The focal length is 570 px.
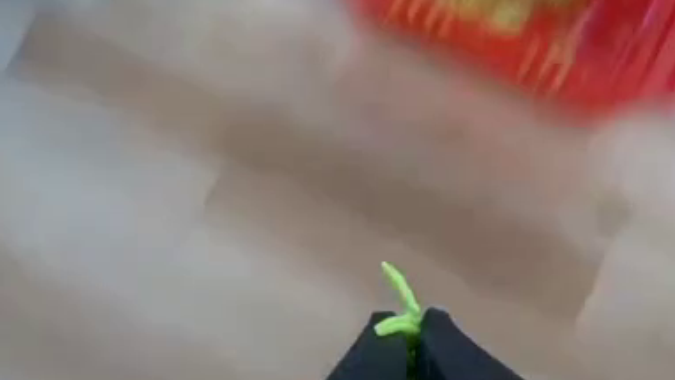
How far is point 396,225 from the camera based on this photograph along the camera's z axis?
9.97 inches

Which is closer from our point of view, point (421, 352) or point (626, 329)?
point (421, 352)

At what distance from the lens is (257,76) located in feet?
0.91

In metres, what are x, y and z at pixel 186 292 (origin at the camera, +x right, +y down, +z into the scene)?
(-0.066, 0.045, 0.251)

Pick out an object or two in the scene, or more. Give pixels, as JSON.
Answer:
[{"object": "light green trinket", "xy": [409, 319]}]

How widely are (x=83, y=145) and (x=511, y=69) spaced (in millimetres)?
197

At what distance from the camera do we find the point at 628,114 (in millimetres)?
259

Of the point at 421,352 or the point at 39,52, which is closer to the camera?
the point at 421,352

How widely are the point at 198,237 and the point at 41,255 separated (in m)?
0.07

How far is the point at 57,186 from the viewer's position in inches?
10.56

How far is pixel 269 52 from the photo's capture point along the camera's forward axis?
0.28 meters

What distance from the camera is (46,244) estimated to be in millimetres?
261

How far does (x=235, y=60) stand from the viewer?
0.28m

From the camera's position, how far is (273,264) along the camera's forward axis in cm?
25.2

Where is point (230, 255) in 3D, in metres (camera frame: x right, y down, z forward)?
(-0.047, 0.029, 0.254)

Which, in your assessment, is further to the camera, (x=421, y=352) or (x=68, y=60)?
(x=68, y=60)

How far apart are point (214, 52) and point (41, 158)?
0.308 ft

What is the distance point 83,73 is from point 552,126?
0.723 ft
